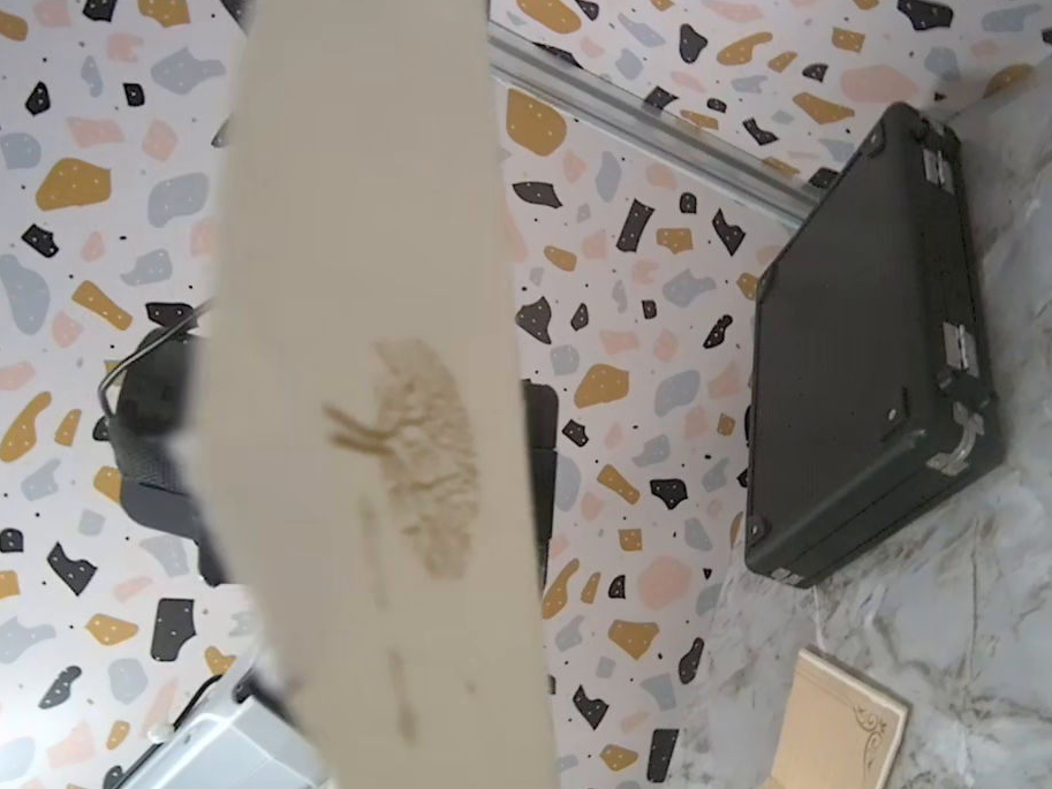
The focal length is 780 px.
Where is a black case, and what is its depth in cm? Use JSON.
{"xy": [872, 431], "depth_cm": 47.9}
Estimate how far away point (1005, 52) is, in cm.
56.0
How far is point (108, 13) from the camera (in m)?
0.674
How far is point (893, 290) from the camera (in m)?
0.507
